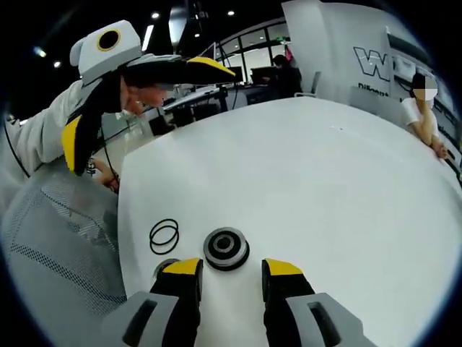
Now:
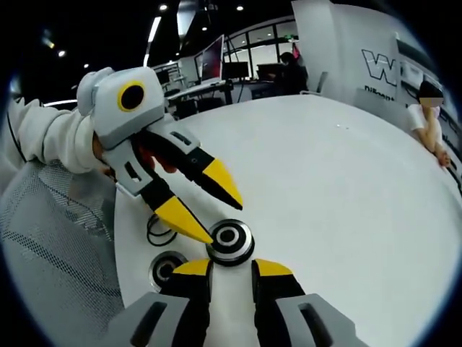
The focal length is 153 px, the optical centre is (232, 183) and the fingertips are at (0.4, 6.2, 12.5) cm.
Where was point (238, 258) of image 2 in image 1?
[233, 263]
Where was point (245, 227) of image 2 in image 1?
[240, 235]
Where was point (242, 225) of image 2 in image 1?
[238, 233]
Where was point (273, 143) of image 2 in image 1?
[268, 149]
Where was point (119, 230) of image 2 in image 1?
[123, 240]
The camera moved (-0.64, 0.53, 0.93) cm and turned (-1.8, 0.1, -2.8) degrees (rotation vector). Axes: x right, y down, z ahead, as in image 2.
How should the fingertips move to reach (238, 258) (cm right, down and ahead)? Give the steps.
In image 1: (233, 263)
Lens distortion: small
Without the rotation = (233, 263) rotated by (1.8, -0.1, 2.8) degrees = (229, 257)
Shift in x = 229 − 238 = -9 px, too small to triangulate
Depth by eye ≈ 11.5 cm
Right of the camera ≈ 0.4 cm
Down from the camera ≈ 6.1 cm
Offset = (right, down, depth) − fingertips = (0.4, 6.1, 11.5) − (0.4, 6.2, 12.5) = (0.0, -0.1, -1.0) cm
Is that point where the fingertips would close? yes
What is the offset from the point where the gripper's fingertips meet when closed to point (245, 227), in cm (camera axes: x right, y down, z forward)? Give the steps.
In image 1: (240, 235)
Lens distortion: small
Without the rotation = (240, 235) rotated by (1.8, -0.1, 2.8) degrees = (237, 230)
Shift in x = 237 − 245 = -8 px, too small to triangulate
Depth by eye ≈ 13.2 cm
Right of the camera = (x − centre x) × depth ÷ focal length = (245 − 232) × 13.2 ÷ 153 = 1.1 cm
Down from the camera = (y − centre y) × depth ÷ focal length = (227 − 183) × 13.2 ÷ 153 = 3.8 cm
Offset = (right, down, depth) − fingertips = (1.1, 3.8, 13.2) − (0.4, 6.2, 12.5) = (0.7, -2.4, 0.7) cm
Is that point where the fingertips would close? no
